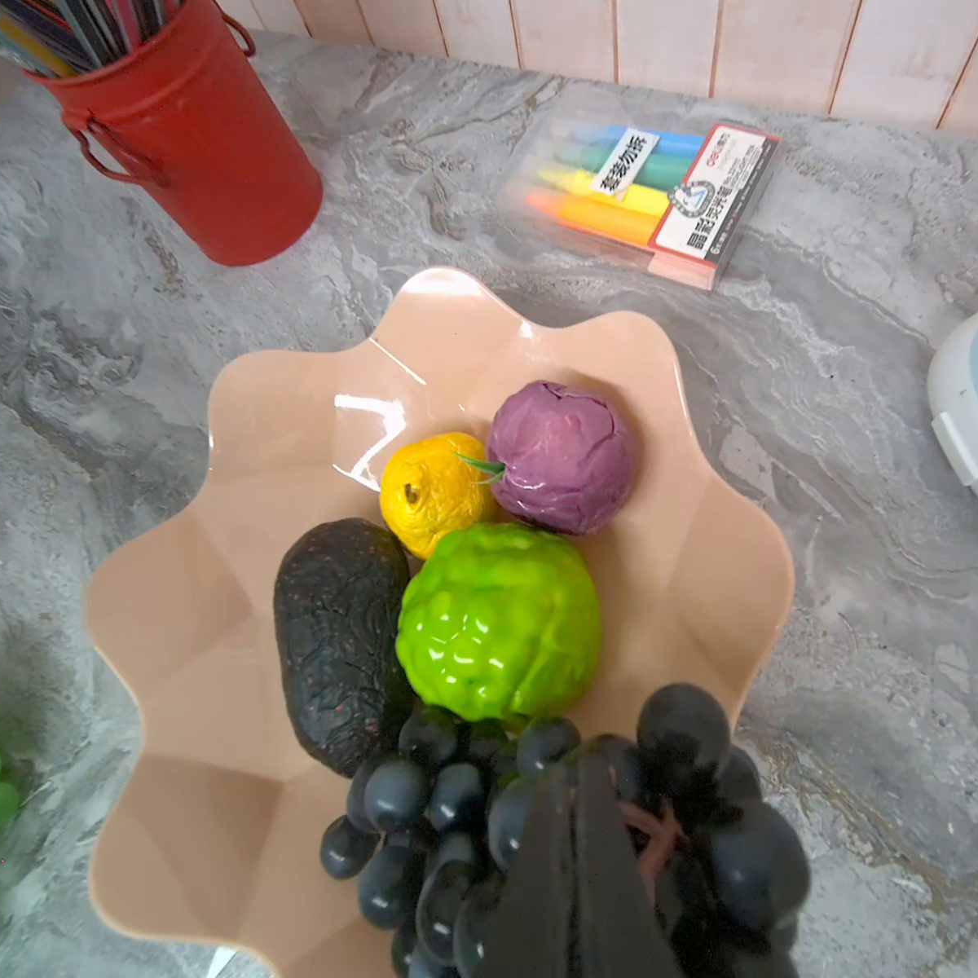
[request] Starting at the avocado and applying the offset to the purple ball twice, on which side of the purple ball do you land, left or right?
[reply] right
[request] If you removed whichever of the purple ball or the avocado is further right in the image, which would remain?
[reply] the avocado
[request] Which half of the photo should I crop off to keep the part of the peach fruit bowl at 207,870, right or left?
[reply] right
